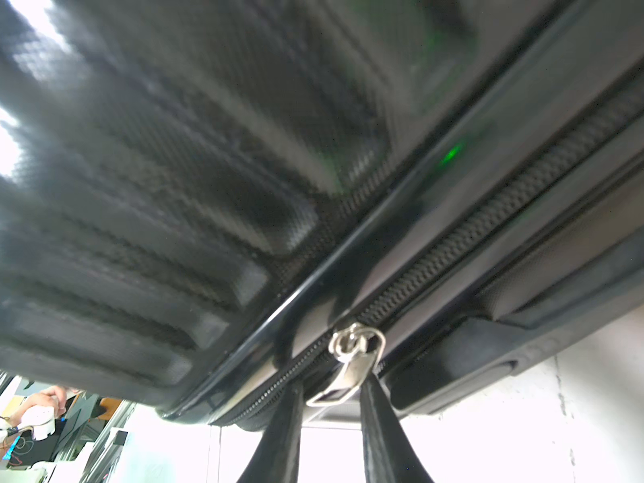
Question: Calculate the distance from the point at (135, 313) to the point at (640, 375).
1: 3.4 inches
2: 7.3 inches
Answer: 2

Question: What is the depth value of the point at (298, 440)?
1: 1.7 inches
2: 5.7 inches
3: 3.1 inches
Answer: 3

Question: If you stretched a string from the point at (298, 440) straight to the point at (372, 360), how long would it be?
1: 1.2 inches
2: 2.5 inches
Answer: 1

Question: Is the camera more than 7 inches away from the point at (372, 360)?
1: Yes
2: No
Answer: 2

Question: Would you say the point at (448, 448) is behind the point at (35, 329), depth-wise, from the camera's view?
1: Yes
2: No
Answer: 1

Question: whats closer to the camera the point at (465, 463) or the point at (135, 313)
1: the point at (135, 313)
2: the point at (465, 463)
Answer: 1

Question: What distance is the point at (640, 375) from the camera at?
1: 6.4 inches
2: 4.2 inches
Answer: 2

